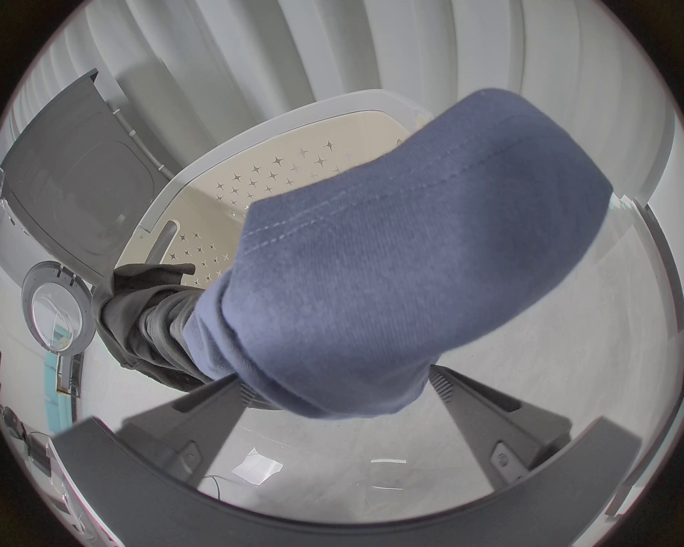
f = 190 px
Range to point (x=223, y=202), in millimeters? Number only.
297
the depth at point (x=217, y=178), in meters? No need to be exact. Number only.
0.25
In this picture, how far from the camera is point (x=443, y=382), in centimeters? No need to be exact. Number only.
9
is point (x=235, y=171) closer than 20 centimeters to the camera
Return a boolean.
false
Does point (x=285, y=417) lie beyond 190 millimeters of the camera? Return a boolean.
true
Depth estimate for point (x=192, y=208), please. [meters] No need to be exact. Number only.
0.27
